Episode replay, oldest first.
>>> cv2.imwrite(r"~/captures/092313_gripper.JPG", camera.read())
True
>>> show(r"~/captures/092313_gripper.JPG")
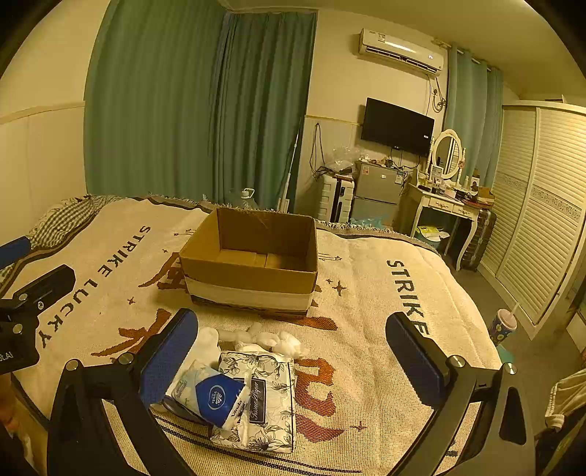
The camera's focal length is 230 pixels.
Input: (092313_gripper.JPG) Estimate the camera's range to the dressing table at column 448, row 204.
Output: around 166 cm
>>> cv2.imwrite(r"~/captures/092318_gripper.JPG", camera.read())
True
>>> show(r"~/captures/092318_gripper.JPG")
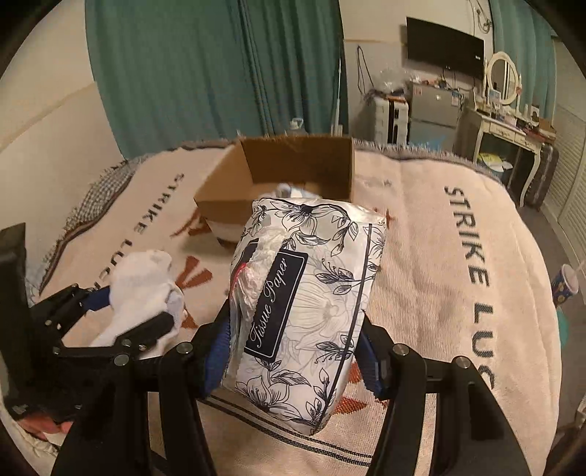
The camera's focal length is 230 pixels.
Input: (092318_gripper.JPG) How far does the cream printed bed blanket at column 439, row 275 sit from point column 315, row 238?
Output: around 26 cm
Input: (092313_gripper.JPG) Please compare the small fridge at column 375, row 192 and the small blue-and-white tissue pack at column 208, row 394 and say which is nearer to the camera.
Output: the small blue-and-white tissue pack
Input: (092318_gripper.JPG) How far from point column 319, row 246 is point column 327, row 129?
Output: around 228 cm
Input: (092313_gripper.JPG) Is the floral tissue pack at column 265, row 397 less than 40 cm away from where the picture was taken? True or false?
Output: true
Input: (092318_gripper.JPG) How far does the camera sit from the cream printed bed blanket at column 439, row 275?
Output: around 27 cm
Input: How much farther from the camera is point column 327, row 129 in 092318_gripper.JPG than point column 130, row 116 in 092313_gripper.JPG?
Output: 111 cm
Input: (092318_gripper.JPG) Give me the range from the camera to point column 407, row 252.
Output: around 31 cm
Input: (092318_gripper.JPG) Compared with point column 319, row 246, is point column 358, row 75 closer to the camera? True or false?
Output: false
